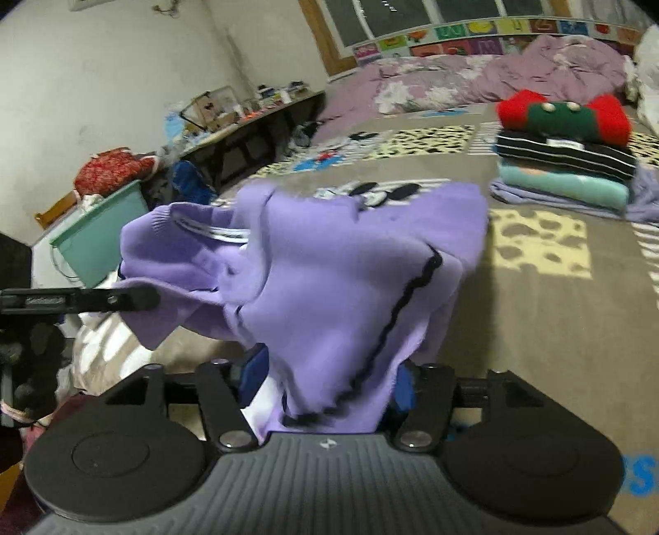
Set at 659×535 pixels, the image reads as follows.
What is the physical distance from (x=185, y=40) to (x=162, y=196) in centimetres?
140.6

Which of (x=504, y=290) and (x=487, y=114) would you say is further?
(x=487, y=114)

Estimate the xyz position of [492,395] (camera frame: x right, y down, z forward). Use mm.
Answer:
(49, 34, 75)

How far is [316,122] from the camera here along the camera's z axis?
1791mm

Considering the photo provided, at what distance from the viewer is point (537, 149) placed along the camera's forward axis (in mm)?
301

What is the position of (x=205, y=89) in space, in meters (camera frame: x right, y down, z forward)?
(-0.860, -1.359, 1.779)

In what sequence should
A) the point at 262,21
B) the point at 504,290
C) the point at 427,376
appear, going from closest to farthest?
1. the point at 427,376
2. the point at 504,290
3. the point at 262,21

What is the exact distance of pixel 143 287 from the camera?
226 millimetres

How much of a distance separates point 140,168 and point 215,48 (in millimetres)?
1402

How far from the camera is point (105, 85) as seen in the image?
4.020 ft

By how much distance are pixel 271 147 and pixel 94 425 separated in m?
2.469

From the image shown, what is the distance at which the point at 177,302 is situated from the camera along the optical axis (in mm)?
235

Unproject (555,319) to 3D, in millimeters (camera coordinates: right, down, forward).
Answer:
(200, 36, 211)

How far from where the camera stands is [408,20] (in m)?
1.211

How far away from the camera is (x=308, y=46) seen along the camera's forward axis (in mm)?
1625

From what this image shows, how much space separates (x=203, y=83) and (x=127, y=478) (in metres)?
2.391

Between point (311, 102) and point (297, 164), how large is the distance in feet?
4.082

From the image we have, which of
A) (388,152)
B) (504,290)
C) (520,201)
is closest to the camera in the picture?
(504,290)

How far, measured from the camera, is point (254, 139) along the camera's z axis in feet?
7.145

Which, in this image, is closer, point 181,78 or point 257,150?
point 181,78

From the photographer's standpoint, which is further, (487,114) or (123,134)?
(123,134)

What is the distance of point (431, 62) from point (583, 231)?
56.03 inches

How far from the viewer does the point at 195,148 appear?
53.46 inches
